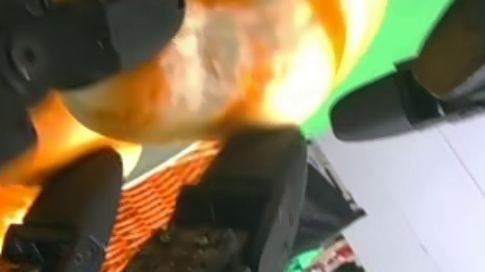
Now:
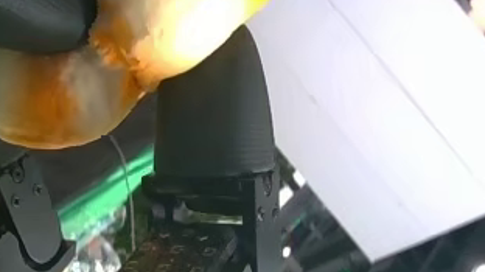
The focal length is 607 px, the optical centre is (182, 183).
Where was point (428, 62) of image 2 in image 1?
out of view
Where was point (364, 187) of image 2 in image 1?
out of view
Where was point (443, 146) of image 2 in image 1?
out of view
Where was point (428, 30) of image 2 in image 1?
out of view
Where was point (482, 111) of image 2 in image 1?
out of view
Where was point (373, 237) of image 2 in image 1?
out of view
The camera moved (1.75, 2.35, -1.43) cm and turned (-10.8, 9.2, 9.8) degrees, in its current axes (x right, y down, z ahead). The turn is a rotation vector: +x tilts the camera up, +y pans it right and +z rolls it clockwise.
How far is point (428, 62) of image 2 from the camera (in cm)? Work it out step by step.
Match in image 1: out of view, so can't triangulate
Depth ≈ 233.3 cm
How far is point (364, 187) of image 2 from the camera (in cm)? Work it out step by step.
Match in image 1: out of view, so can't triangulate
Depth ≈ 276.7 cm
